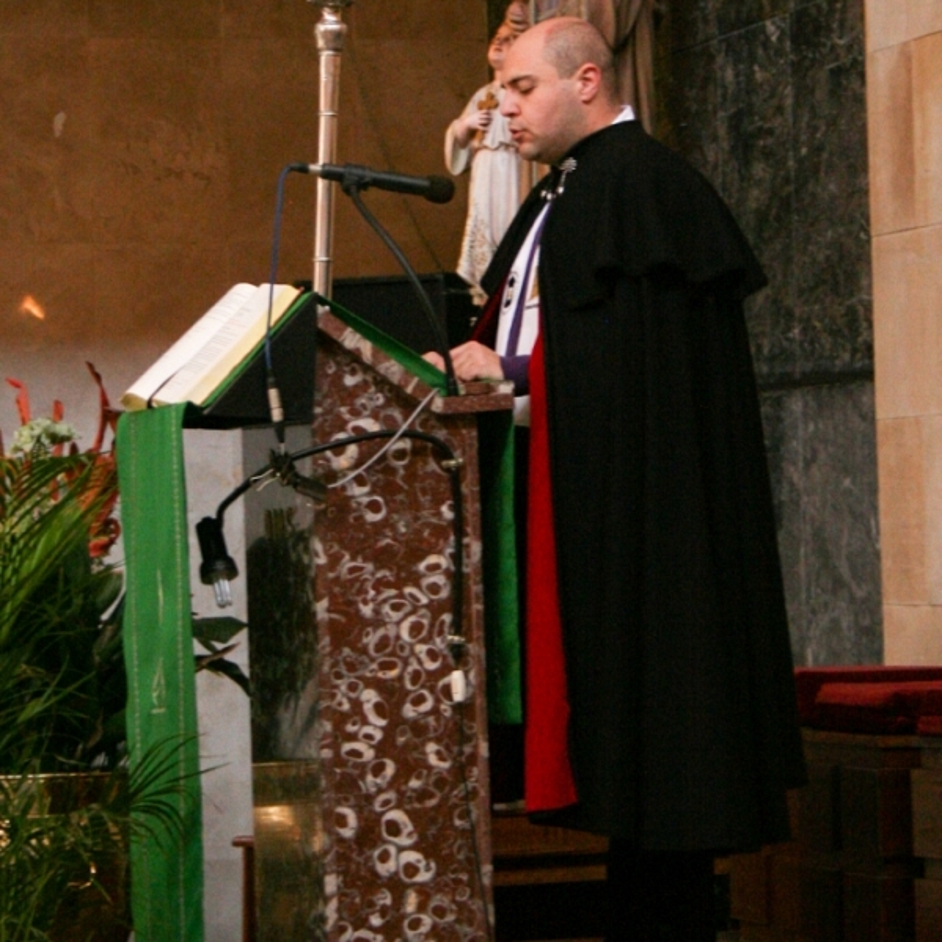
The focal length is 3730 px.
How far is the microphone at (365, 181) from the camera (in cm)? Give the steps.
Edge pixels: (296, 171), (455, 190)
Actual size across the line of sight ~ 25.1 cm
Size in the image = sqrt((455 - 296)**2 + (190 - 171)**2) = 160 px
Distance from the camera = focal length * actual size / size in the image = 3730 * 25.1 / 160 = 585.1 cm
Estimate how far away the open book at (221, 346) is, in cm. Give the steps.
Edge pixels: (124, 406), (298, 290)
Actual size across the line of sight ~ 33.1 cm
Size in the image = sqrt((298 - 124)**2 + (406 - 290)**2) = 209 px
Distance from the camera = focal length * actual size / size in the image = 3730 * 33.1 / 209 = 590.7 cm
